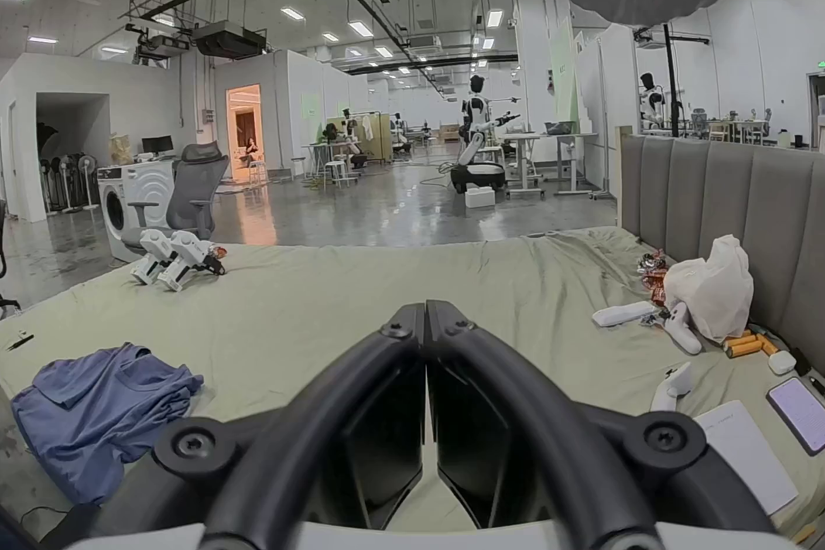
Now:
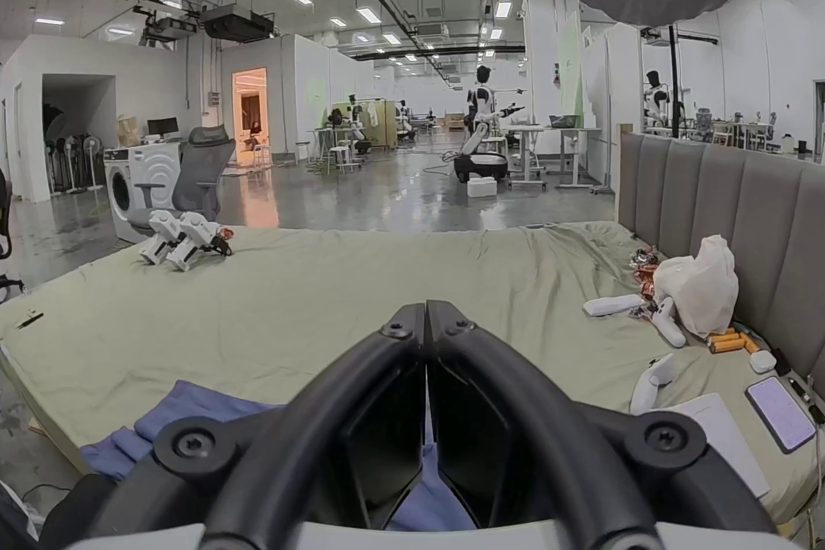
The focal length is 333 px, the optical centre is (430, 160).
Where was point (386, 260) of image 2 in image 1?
[384, 275]
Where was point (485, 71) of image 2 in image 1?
[478, 80]
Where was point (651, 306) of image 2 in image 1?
[663, 312]
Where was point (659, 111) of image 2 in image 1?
[654, 113]
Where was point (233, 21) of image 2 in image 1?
[225, 38]
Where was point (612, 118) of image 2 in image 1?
[609, 122]
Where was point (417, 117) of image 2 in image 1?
[412, 129]
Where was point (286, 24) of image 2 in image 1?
[278, 40]
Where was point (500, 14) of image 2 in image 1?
[492, 24]
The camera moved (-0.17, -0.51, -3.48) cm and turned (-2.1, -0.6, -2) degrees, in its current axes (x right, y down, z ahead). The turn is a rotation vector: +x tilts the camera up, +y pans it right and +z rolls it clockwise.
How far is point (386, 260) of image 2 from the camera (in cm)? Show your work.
Match in image 1: (384, 275)
Lens distortion: small
Corrected for the turn = (384, 275) rotated by (2.1, 0.6, 2) degrees = (384, 260)
Shift in x = 384 − 386 = -2 px, too small to triangulate
Estimated depth ≈ 101.4 cm
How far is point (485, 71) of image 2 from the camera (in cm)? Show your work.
Match in image 1: (478, 80)
Lens distortion: small
Corrected for the turn = (478, 80) rotated by (2.1, 0.6, 2) degrees = (485, 69)
Shift in y = 69 − 71 = -2 px, too small to triangulate
Estimated depth ≈ 437.8 cm
